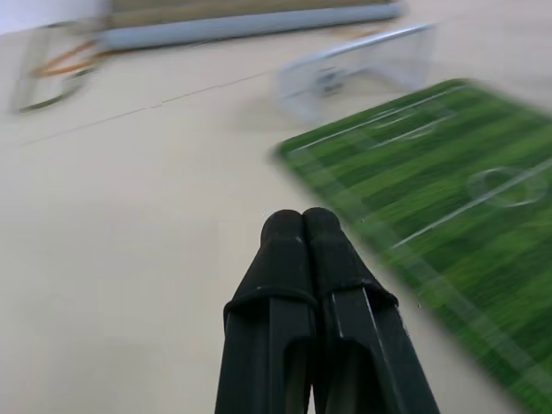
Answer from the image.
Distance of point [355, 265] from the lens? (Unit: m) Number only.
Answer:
0.070
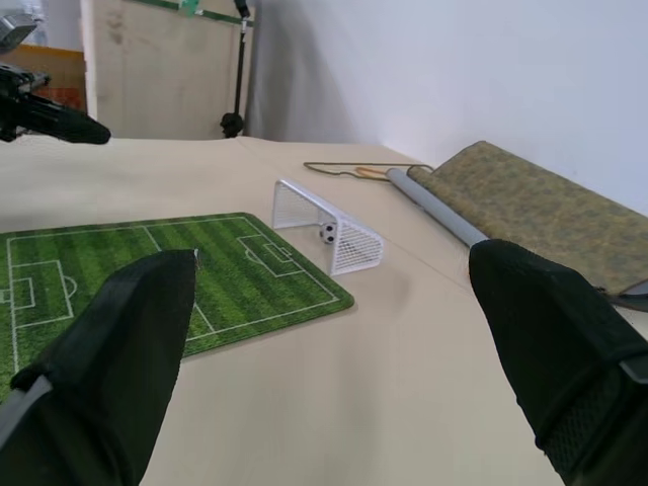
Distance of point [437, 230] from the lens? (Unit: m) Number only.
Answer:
0.509
